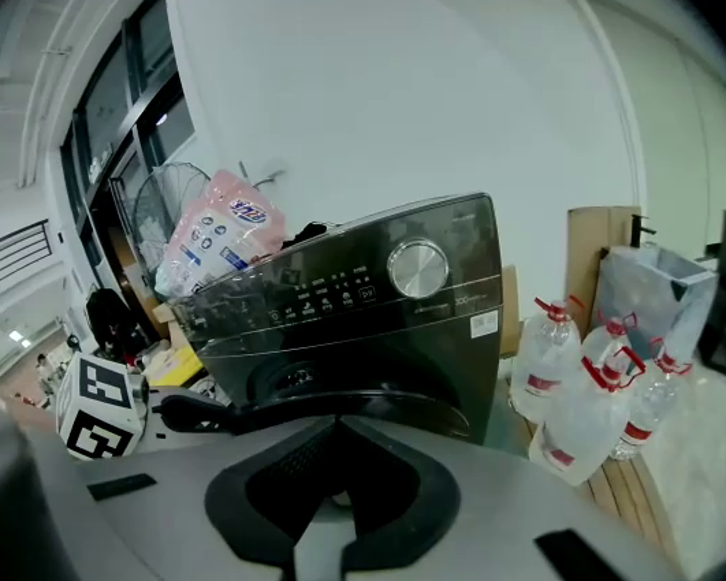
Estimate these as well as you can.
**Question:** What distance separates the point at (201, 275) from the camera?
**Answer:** Around 29.7 cm.

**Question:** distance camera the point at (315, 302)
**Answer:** 25.9 cm.

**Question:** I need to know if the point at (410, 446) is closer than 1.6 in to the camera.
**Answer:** No

